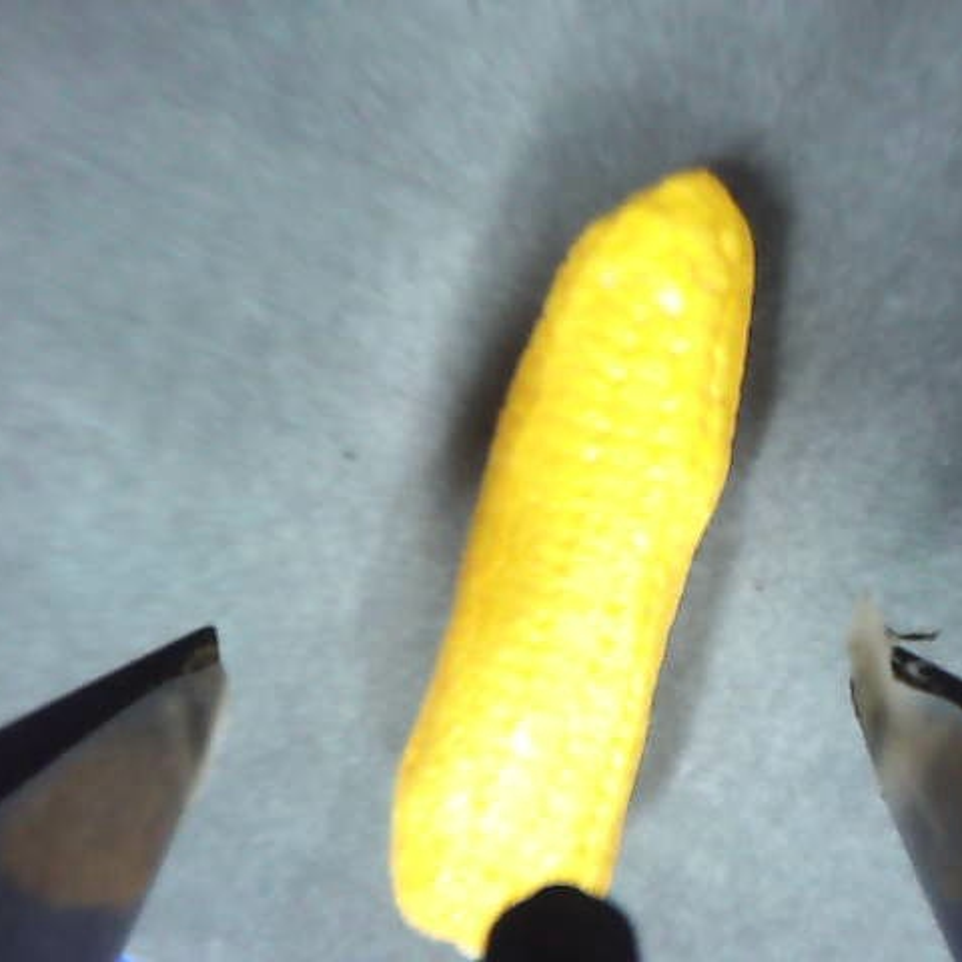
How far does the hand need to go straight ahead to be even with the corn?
Roughly 8 mm.
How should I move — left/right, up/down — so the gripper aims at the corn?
6 mm to the right, 7 mm up.
